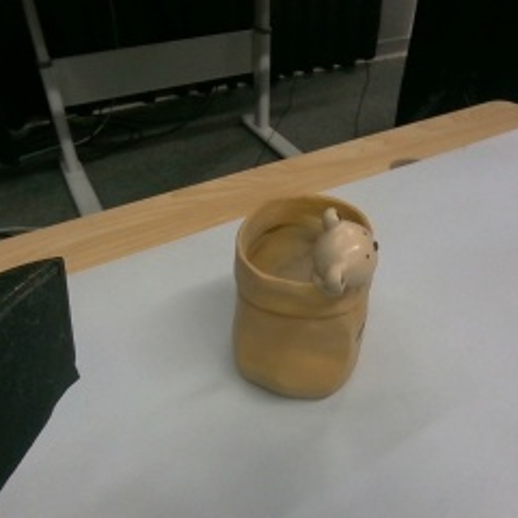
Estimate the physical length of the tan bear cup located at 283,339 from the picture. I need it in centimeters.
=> Maybe 10.6 centimeters.
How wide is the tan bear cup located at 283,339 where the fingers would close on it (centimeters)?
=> About 6.1 centimeters across.
